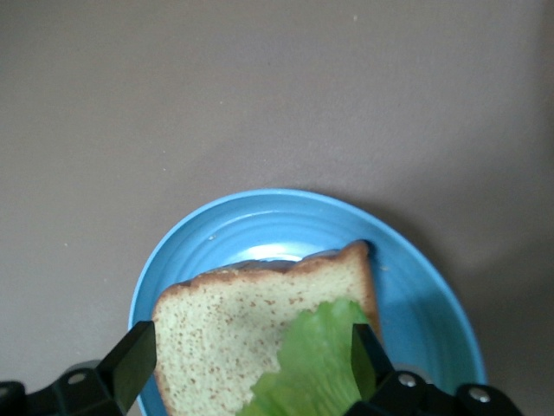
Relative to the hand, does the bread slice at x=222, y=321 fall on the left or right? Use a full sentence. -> With the gripper as reference, the bread slice at x=222, y=321 sits to the left.
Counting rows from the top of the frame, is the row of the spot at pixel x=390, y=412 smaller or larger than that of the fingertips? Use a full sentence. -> The row number is larger for the spot at pixel x=390, y=412.
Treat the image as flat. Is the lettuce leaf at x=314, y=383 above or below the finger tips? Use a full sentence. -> In the image, the lettuce leaf at x=314, y=383 is below the finger tips.
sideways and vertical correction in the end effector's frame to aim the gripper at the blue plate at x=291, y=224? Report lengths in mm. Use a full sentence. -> To center the blue plate at x=291, y=224 on the tool axis, the gripper moves 18 mm to the right and 48 mm up.
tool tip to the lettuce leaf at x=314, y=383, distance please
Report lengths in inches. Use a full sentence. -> The distance separating the lettuce leaf at x=314, y=383 from the fingertips is 1.4 in.
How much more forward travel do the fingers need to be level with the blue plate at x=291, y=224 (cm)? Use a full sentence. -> The fingertips would draw level with the blue plate at x=291, y=224 after a forward move of 2.7 cm.
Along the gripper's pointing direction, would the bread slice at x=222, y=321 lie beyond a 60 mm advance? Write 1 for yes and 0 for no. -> 0
